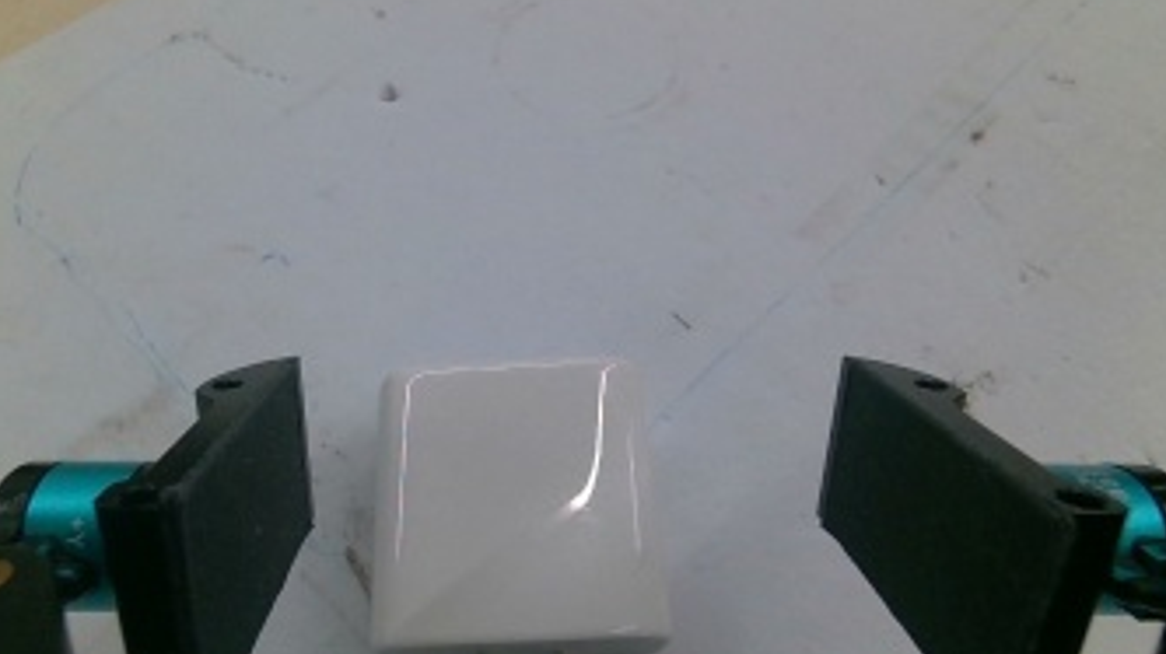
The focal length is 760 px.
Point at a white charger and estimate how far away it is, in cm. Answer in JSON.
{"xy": [519, 575], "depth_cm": 11.9}
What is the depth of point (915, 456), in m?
0.088
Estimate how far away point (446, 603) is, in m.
0.117
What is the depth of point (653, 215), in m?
0.181
